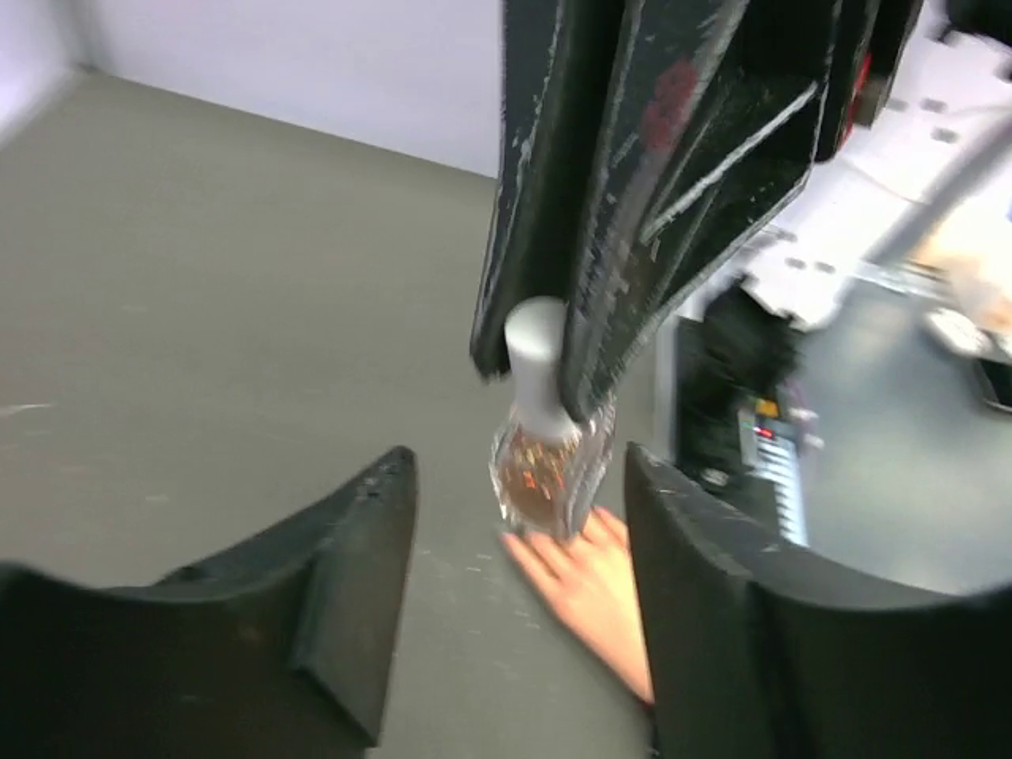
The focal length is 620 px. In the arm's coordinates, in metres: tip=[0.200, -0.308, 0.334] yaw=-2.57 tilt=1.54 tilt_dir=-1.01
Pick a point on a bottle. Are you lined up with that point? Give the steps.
Bottle: at (549, 459)
Going straight down, the gripper lands at: (517, 459)
Gap right in the picture ~ 0.006 m
Gap up in the picture ~ -0.006 m
Picture right, in the arm's axes = (cos(yaw), sin(yaw)) = (cos(-2.57), sin(-2.57)) = (-0.841, -0.541)
Picture up, in the arm's axes = (-sin(yaw), cos(yaw)) = (0.541, -0.841)
Move = gap right * picture right + gap up * picture up = 0.006 * (-0.841, -0.541) + (-0.006) * (0.541, -0.841) = (-0.008, 0.002) m
Target = tip + move = (0.200, -0.308) + (-0.008, 0.002) = (0.192, -0.306) m
Length of the move = sqrt((-0.008)**2 + 0.002**2) = 0.008 m
Lined up (within 0.02 m)? 0.008 < 0.02, so yes
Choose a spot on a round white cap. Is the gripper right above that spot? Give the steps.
Round white cap: at (535, 324)
Going straight down, the gripper lands at: (517, 459)
Gap right in the picture ~ -0.003 m
Gap up in the picture ~ 0.004 m
Picture right, in the arm's axes = (cos(yaw), sin(yaw)) = (cos(-2.57), sin(-2.57)) = (-0.841, -0.541)
Picture up, in the arm's axes = (-sin(yaw), cos(yaw)) = (0.541, -0.841)
Move = gap right * picture right + gap up * picture up = -0.003 * (-0.841, -0.541) + 0.004 * (0.541, -0.841) = (0.005, -0.002) m
Target = tip + move = (0.200, -0.308) + (0.005, -0.002) = (0.205, -0.310) m
Length of the move = sqrt(0.005**2 + (-0.002)**2) = 0.005 m
Lined up (within 0.02 m)? 0.005 < 0.02, so yes
